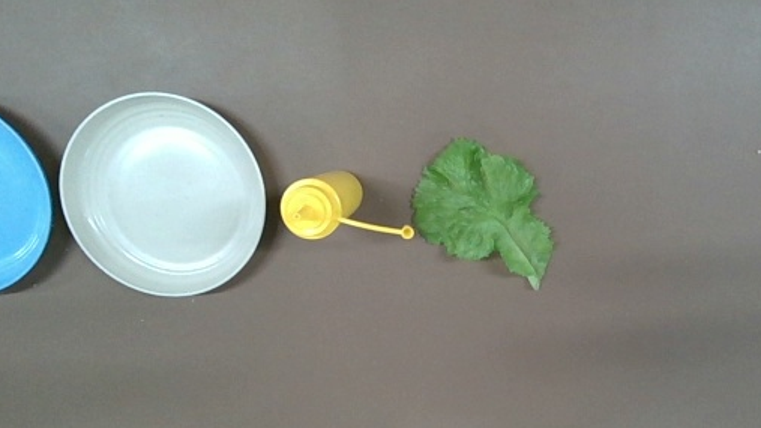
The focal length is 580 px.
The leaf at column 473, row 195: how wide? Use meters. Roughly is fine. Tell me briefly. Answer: Looks like 0.14 m.
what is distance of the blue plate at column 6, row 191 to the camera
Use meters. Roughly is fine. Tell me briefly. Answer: Around 0.56 m.
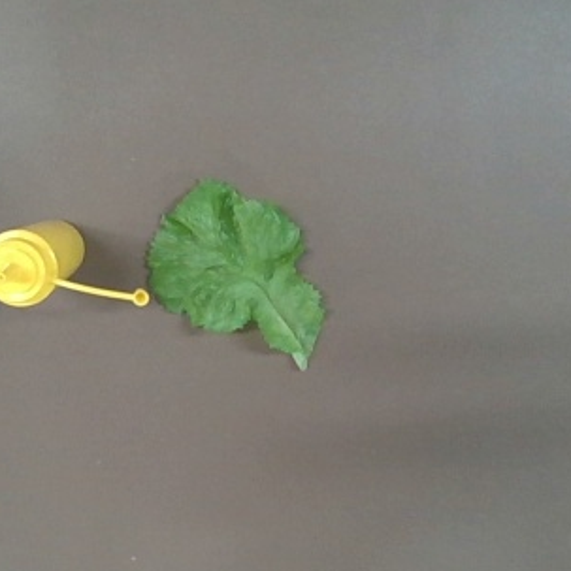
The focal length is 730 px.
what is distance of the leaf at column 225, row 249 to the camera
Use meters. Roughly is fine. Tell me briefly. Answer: Around 0.58 m.
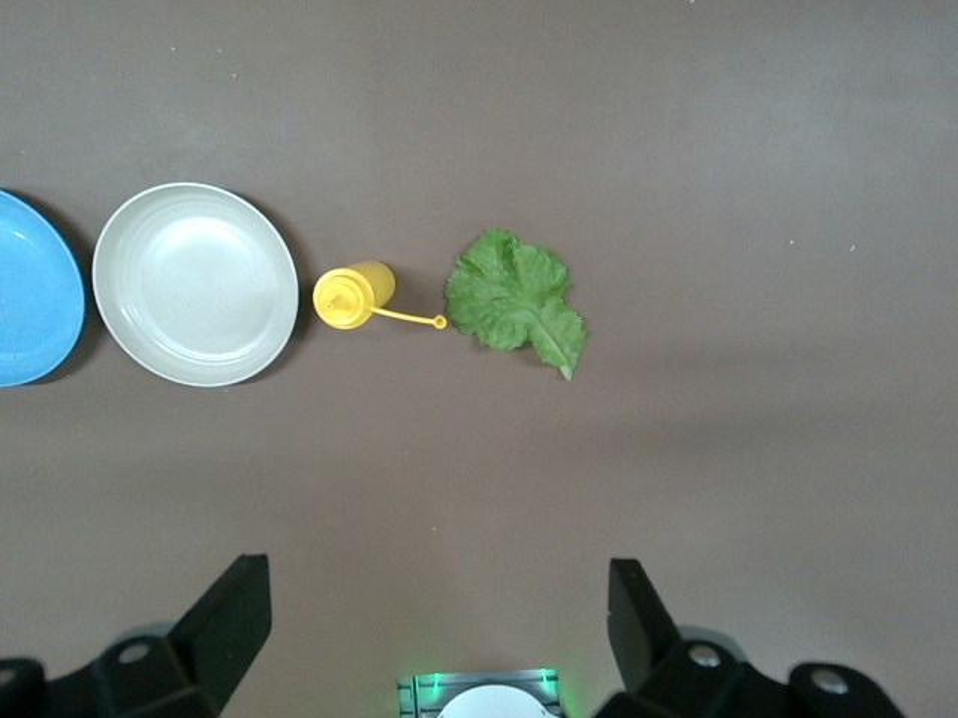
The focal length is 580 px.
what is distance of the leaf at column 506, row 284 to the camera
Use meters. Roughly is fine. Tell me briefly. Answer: Around 0.58 m.
